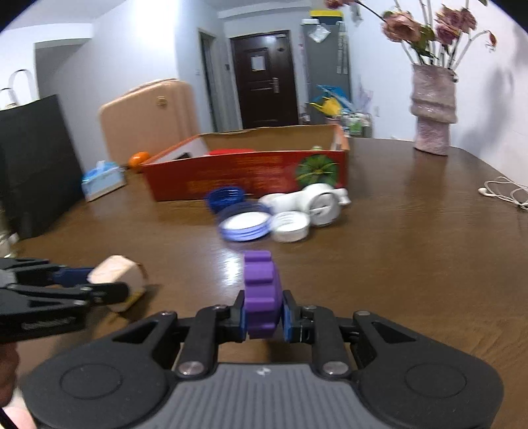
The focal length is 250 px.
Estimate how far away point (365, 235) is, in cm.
25.5
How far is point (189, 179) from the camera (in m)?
0.362
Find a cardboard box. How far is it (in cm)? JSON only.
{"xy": [283, 163], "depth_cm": 31.5}
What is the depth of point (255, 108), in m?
4.427
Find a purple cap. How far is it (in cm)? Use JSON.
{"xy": [263, 303], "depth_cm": 11.9}
